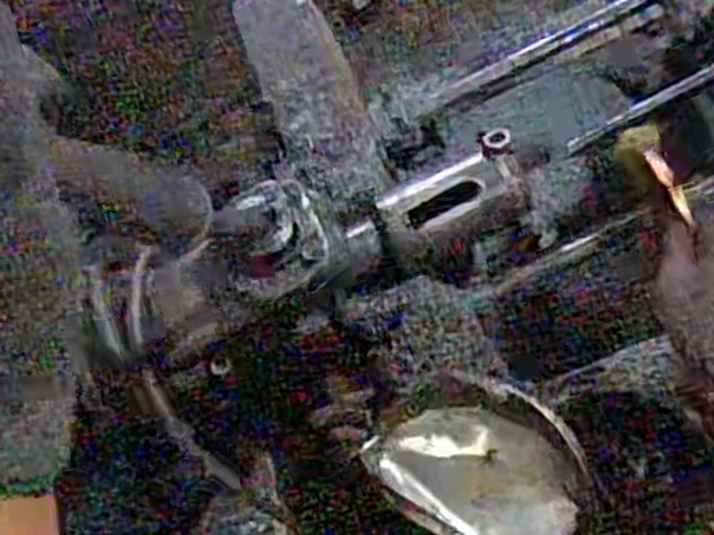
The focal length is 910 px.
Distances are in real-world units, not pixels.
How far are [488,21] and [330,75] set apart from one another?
0.12 metres

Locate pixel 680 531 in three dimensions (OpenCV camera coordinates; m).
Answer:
(0.204, 0.167, 0.585)

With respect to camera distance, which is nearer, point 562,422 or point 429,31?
point 562,422

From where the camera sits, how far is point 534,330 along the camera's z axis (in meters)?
0.62

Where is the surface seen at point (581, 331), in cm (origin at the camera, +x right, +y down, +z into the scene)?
(15.0, 4.3, 61.6)

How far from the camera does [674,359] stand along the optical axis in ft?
1.99

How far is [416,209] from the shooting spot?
1.970 feet

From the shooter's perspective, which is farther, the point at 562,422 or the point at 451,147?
the point at 451,147

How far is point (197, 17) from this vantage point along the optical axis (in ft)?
1.99

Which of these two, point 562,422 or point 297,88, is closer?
point 562,422

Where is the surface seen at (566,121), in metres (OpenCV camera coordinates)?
(0.147, -0.103, 0.650)

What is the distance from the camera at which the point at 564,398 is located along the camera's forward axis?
0.61 metres

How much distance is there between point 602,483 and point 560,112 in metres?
0.26

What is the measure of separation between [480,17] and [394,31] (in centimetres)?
6.2

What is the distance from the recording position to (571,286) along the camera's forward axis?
0.62m

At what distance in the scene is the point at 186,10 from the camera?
23.70 inches

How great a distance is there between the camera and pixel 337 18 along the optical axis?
25.25 inches

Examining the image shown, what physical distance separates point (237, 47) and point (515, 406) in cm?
30.3

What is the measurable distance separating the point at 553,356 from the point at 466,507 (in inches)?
4.55

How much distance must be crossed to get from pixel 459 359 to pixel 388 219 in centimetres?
10.5

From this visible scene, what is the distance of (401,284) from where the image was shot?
1.992 feet
